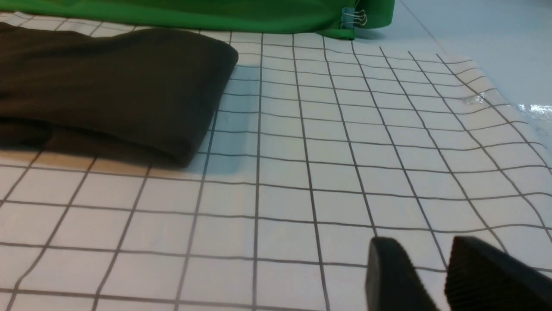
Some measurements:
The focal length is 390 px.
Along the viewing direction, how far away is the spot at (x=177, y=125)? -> 346 mm
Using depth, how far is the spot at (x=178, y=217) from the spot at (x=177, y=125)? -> 87 mm
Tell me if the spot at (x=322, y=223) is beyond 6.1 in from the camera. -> Yes
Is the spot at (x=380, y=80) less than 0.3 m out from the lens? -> No
